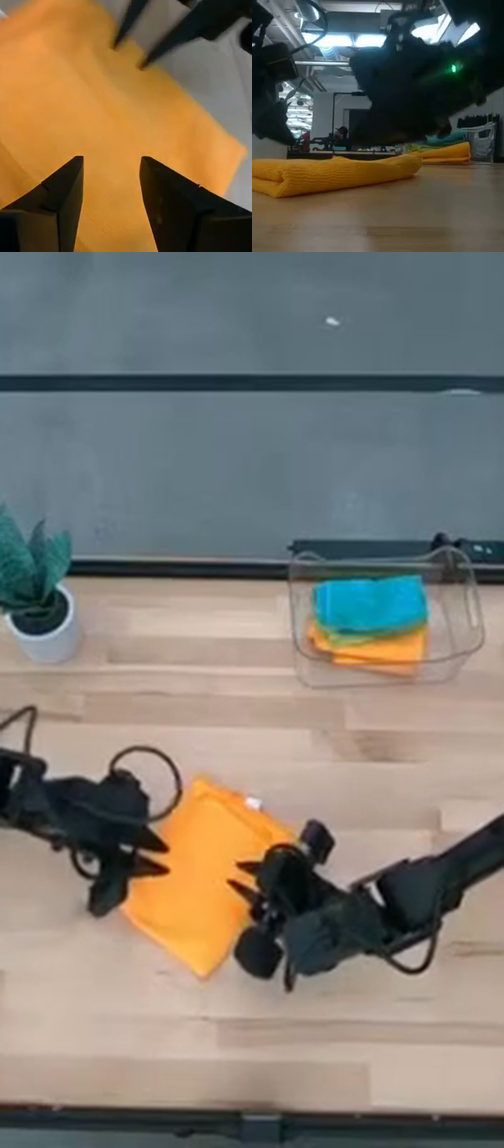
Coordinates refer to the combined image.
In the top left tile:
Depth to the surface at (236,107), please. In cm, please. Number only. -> 25.8
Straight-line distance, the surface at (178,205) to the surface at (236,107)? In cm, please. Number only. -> 21.6
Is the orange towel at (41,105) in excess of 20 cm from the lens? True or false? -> False.
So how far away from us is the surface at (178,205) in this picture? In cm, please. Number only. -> 7.1
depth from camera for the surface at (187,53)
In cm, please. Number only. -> 26.0
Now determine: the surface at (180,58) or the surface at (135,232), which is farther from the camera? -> surface at (180,58)
